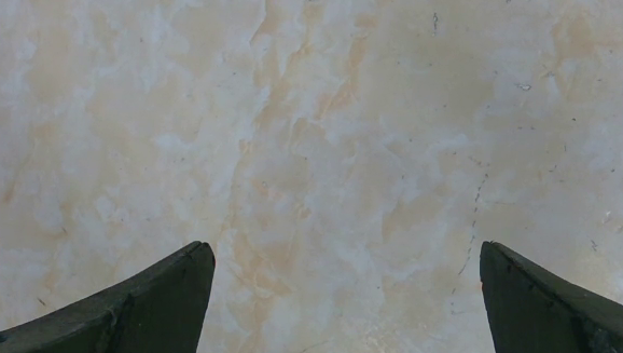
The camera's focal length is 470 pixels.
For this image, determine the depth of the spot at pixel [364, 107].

9.3 in

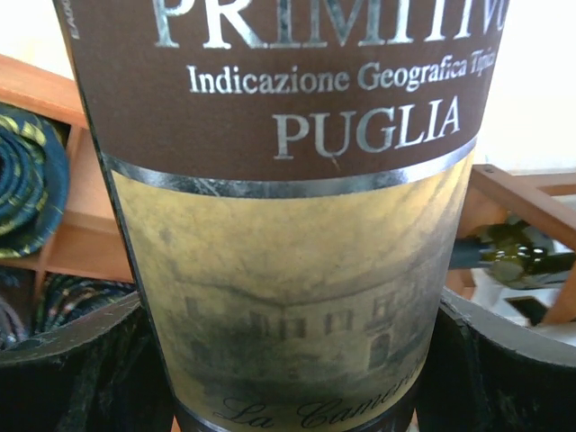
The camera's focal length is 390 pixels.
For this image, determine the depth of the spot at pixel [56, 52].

8.2 in

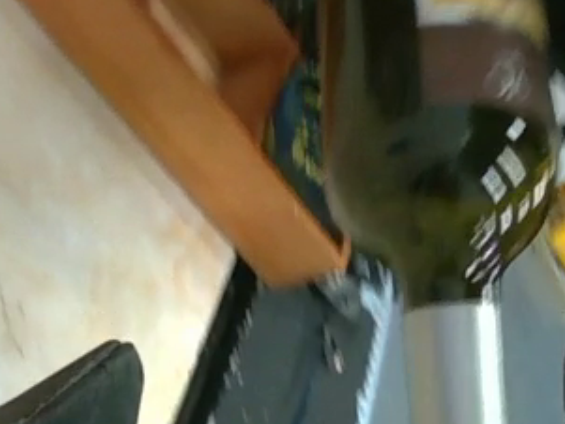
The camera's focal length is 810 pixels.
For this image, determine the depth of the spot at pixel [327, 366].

19.2 in

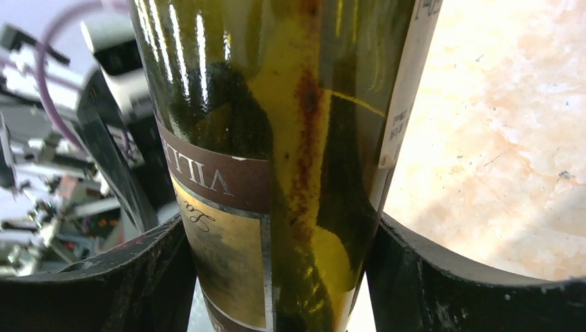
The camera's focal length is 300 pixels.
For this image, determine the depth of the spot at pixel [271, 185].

2.7 in

